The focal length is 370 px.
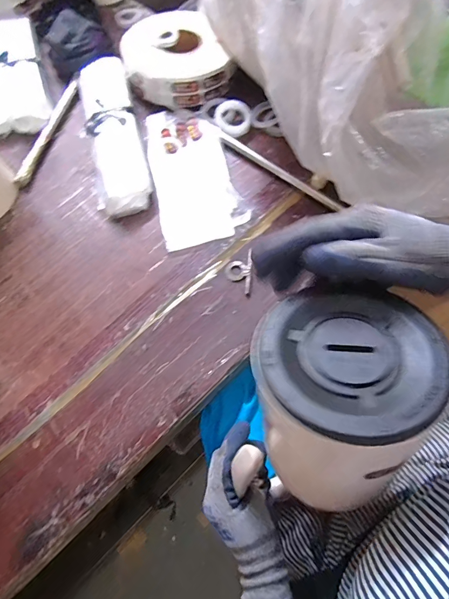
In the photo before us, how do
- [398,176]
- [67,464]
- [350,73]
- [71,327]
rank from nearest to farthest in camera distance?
[350,73] < [398,176] < [67,464] < [71,327]

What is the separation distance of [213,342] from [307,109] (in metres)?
0.30

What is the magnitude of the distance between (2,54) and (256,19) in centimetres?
55.3

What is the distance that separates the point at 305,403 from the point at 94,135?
1.838ft

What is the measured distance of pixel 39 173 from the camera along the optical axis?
24.83 inches

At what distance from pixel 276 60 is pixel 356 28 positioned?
0.370 ft

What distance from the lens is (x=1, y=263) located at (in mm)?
579

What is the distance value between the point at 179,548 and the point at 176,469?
0.19m

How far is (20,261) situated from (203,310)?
0.999 ft

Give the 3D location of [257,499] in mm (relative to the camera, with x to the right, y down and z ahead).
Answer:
(34, 206, 381)

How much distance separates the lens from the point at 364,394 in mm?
247

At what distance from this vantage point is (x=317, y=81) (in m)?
0.40

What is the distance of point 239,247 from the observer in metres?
0.56

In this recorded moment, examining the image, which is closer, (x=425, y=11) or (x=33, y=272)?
(x=425, y=11)

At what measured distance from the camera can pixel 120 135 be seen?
0.60 metres

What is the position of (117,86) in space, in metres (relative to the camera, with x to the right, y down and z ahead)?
(-0.190, -0.377, 0.656)

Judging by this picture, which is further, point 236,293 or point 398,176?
point 236,293

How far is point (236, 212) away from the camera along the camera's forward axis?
1.833ft

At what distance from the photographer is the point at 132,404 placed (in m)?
0.47

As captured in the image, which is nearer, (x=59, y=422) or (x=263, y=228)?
(x=59, y=422)

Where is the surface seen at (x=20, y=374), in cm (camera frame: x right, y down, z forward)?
(-27.3, 10.0, 49.6)

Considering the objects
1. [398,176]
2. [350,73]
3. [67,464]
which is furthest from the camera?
[67,464]

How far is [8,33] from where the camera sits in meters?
0.74
